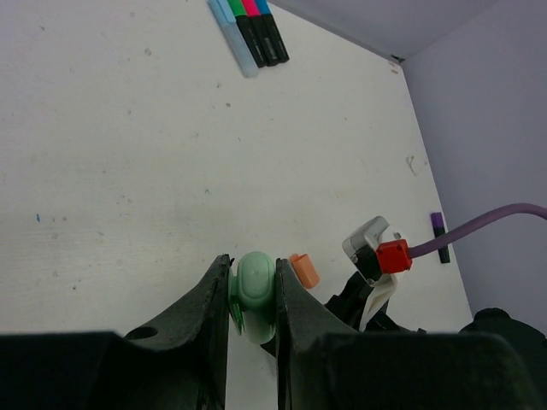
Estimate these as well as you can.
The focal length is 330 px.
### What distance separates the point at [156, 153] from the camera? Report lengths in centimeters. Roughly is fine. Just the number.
35

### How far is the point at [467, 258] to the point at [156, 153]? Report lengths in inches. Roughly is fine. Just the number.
28

